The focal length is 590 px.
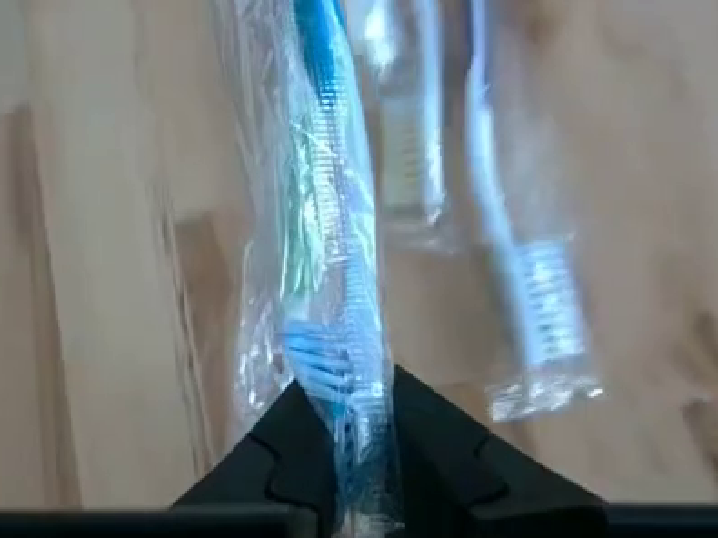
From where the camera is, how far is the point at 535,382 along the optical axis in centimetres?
13.9

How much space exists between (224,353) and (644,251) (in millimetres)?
105

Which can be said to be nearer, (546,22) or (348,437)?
(348,437)

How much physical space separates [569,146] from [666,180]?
0.075 feet

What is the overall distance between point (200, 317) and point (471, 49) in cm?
10.2

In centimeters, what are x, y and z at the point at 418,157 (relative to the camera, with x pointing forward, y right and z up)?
(15.7, 1.5, 2.9)

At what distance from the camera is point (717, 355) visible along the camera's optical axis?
5.28 inches

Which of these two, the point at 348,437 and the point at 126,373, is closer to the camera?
the point at 348,437

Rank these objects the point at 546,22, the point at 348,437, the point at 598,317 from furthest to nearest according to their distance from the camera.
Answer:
the point at 546,22 → the point at 598,317 → the point at 348,437

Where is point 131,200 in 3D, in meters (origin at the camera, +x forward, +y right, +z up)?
(0.169, -0.068, 0.020)

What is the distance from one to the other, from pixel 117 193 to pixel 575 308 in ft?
0.426

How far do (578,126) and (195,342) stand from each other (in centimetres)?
11.3

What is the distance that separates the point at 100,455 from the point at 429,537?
0.117 meters

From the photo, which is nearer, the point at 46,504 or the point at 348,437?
the point at 348,437

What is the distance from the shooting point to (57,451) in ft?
0.510

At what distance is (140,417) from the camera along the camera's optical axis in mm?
153

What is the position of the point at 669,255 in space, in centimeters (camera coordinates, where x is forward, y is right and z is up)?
(14.0, 7.0, 0.3)

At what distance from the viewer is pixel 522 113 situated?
0.155 m

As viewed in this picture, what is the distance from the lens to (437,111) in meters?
0.159

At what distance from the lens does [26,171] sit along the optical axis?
0.588 ft

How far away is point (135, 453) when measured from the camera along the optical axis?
0.496 ft

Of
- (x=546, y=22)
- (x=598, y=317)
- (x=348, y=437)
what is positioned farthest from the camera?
(x=546, y=22)

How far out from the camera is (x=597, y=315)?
140mm
